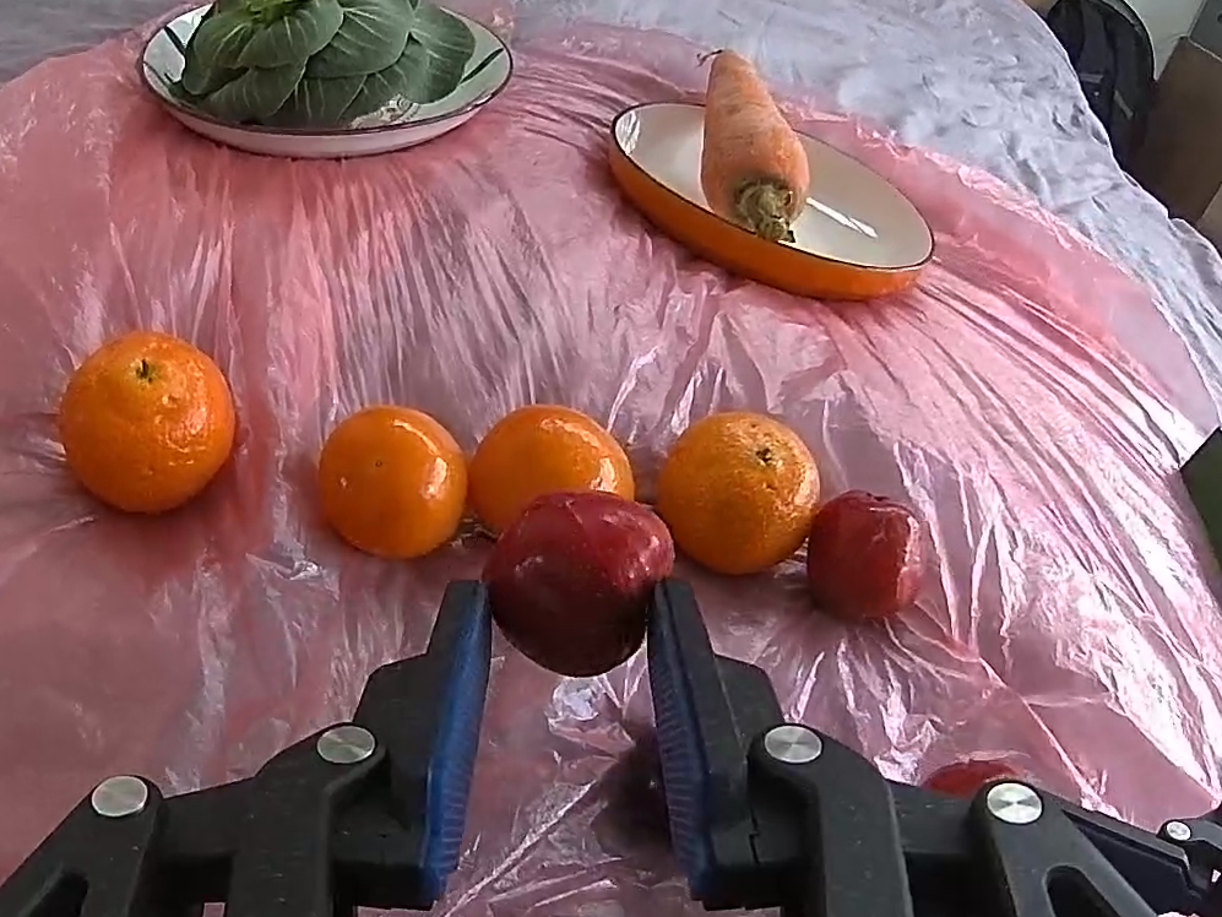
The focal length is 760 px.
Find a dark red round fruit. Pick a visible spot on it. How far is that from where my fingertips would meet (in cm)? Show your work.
Where the fingertips would meet: pixel (560, 606), depth: about 13.1 cm
Dark red round fruit: pixel (580, 597), depth: about 11.8 cm
Ahead = object depth - fingertip depth = 11.8 - 13.1 = -1.3 cm
Right of the fingertips: about 0.3 cm
Down from the fingertips: about -0.5 cm
Total distance = sqrt(ahead^2 + right^2 + down^2) = sqrt((-1.3)^2 + 0.3^2 + (-0.5)^2) = 1.4 cm
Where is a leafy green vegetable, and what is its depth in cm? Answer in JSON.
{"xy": [311, 26], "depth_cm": 25.8}
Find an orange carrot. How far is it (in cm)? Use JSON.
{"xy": [753, 145], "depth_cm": 30.3}
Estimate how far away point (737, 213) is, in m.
0.305
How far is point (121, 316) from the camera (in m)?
0.191
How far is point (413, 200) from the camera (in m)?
0.275
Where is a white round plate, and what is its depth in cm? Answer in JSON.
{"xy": [325, 139], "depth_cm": 28.3}
